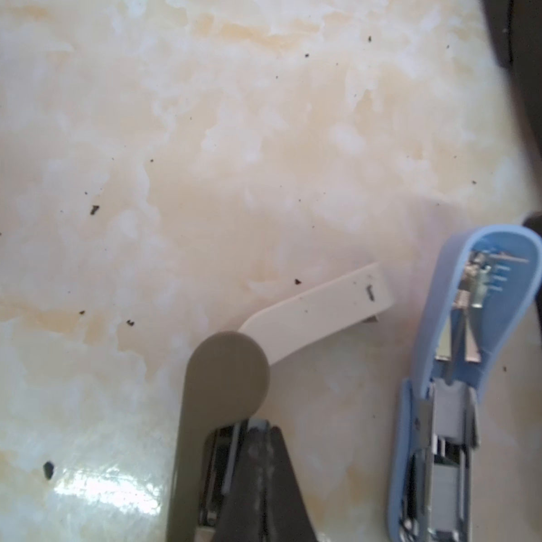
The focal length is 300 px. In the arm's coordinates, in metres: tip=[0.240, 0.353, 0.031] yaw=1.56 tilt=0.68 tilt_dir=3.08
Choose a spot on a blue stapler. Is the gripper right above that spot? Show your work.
Blue stapler: at (492, 262)
Where the gripper would land: (256, 425)
Offset right in the picture ≈ 0.073 m
Offset up in the picture ≈ 0.052 m
Picture right, in the arm's axes = (cos(yaw), sin(yaw)) = (cos(1.56), sin(1.56)) = (0.011, 1.000)
Picture up, in the arm's axes = (-sin(yaw), cos(yaw)) = (-1.000, 0.011)
Move = offset right × picture right + offset up × picture up = 0.073 × (0.011, 1.000) + 0.052 × (-1.000, 0.011) = (-0.051, 0.074) m
New position = tip + move = (0.240, 0.353) + (-0.051, 0.074) = (0.189, 0.427) m
Length of the move = √((-0.051)² + 0.074²) = 0.090 m
Lined up (within 0.02 m)? 0.090 ≥ 0.02, so no
